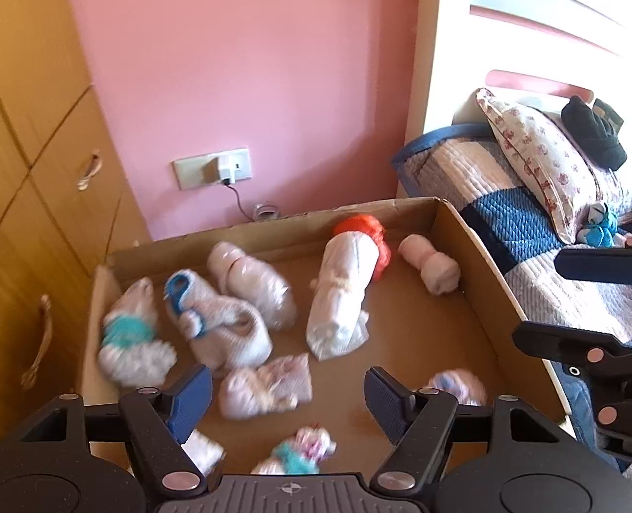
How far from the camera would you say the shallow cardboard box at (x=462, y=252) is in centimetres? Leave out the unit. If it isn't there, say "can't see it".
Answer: 29.9
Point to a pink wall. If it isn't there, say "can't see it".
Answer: (x=242, y=81)
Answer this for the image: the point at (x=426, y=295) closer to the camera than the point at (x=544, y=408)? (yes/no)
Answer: No.
